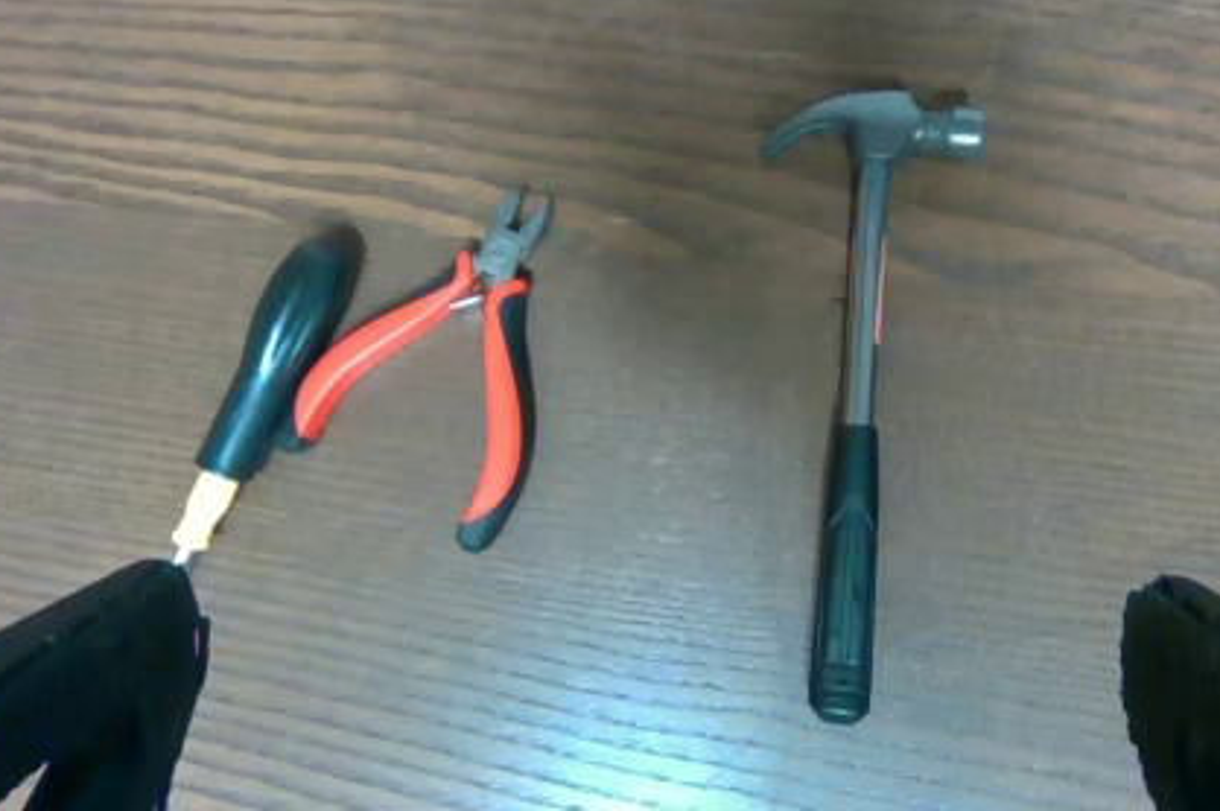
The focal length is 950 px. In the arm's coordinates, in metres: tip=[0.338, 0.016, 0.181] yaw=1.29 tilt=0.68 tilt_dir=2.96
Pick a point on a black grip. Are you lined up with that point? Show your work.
Black grip: pixel (850, 506)
Spot straight below the gripper: (710, 543)
Error right in the picture ≈ 0.040 m
Error up in the picture ≈ 0.012 m
Picture right, in the arm's axes = (cos(yaw), sin(yaw)) = (cos(1.29), sin(1.29)) = (0.277, 0.961)
Picture up, in the arm's axes = (-sin(yaw), cos(yaw)) = (-0.961, 0.277)
Move = error right × picture right + error up × picture up = 0.040 × (0.277, 0.961) + 0.012 × (-0.961, 0.277) = (0.000, 0.042) m
New position = tip + move = (0.338, 0.016) + (0.000, 0.042) = (0.338, 0.058) m
Length of the move = √(0.000² + 0.042²) = 0.042 m
Lined up (within 0.02 m)? 0.042 ≥ 0.02, so no
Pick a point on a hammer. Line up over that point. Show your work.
Hammer: pixel (888, 126)
Spot straight below the gripper: (710, 543)
Error right in the picture ≈ 0.055 m
Error up in the picture ≈ 0.124 m
Picture right, in the arm's axes = (cos(yaw), sin(yaw)) = (cos(1.29), sin(1.29)) = (0.277, 0.961)
Picture up, in the arm's axes = (-sin(yaw), cos(yaw)) = (-0.961, 0.277)
Move = error right × picture right + error up × picture up = 0.055 × (0.277, 0.961) + 0.124 × (-0.961, 0.277) = (-0.104, 0.087) m
New position = tip + move = (0.338, 0.016) + (-0.104, 0.087) = (0.234, 0.103) m
Length of the move = √((-0.104)² + 0.087²) = 0.136 m
Lined up already (within 0.02 m)? 0.136 ≥ 0.02, so no
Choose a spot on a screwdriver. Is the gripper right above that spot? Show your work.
Screwdriver: pixel (313, 281)
Spot straight below the gripper: (710, 543)
Error right in the picture ≈ -0.121 m
Error up in the picture ≈ 0.076 m
Picture right, in the arm's axes = (cos(yaw), sin(yaw)) = (cos(1.29), sin(1.29)) = (0.277, 0.961)
Picture up, in the arm's axes = (-sin(yaw), cos(yaw)) = (-0.961, 0.277)
Move = error right × picture right + error up × picture up = -0.121 × (0.277, 0.961) + 0.076 × (-0.961, 0.277) = (-0.107, -0.095) m
New position = tip + move = (0.338, 0.016) + (-0.107, -0.095) = (0.231, -0.079) m
Length of the move = √((-0.107)² + (-0.095)²) = 0.143 m
Lined up (within 0.02 m)? 0.143 ≥ 0.02, so no
